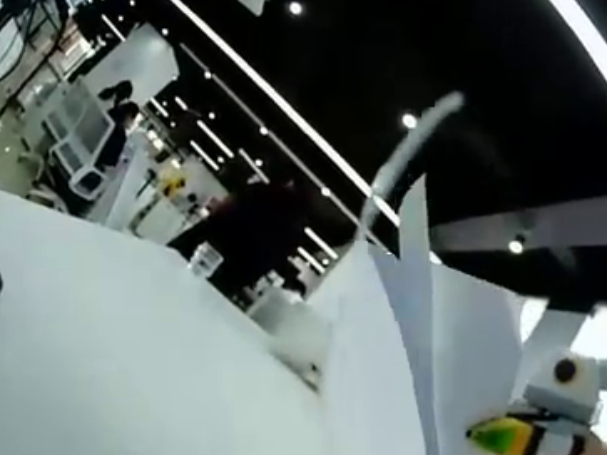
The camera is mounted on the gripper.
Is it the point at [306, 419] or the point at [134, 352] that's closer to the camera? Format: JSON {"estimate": "point at [134, 352]"}
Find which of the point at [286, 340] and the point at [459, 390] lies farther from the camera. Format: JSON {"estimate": "point at [286, 340]"}
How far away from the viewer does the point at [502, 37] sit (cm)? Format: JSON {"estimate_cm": 186}
